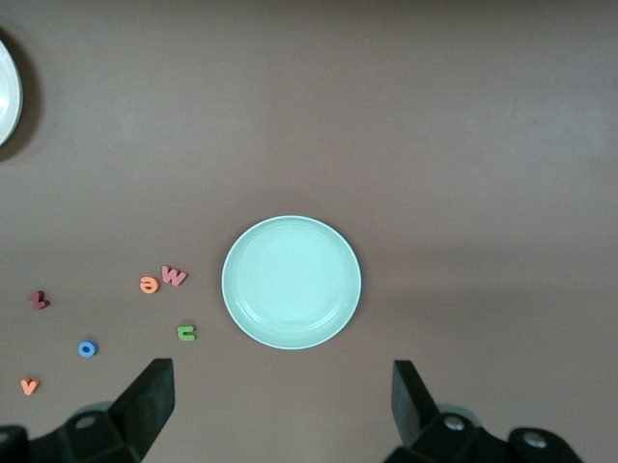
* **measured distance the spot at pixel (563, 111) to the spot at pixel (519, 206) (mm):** 145
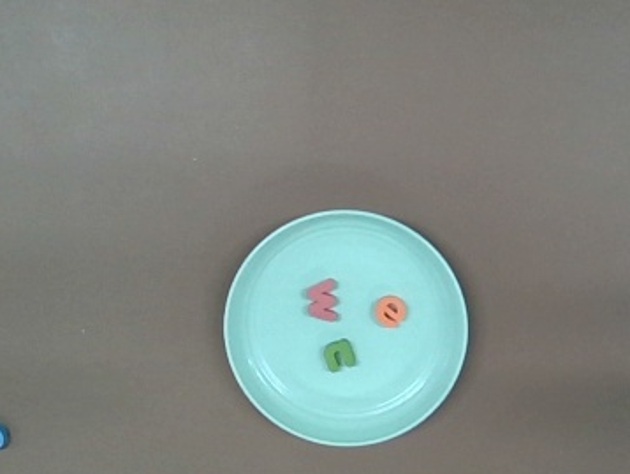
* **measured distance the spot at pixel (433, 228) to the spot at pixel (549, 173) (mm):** 104
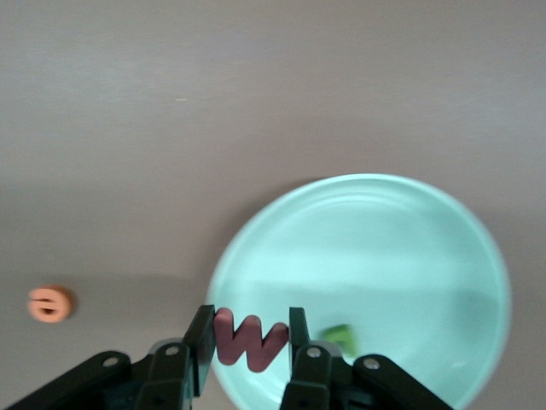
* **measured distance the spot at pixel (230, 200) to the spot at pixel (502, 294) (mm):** 193
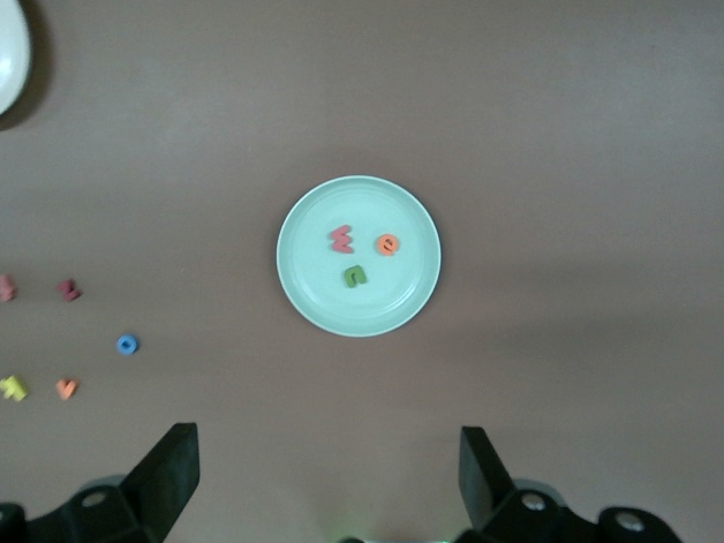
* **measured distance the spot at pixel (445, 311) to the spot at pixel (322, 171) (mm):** 237
